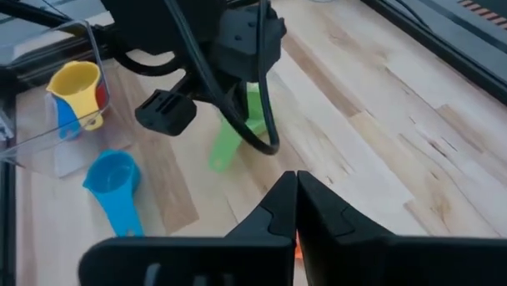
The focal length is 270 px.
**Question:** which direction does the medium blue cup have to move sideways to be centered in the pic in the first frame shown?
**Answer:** right

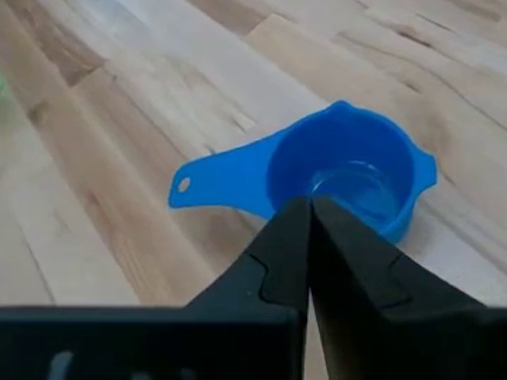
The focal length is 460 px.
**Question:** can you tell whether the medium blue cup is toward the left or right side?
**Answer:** right

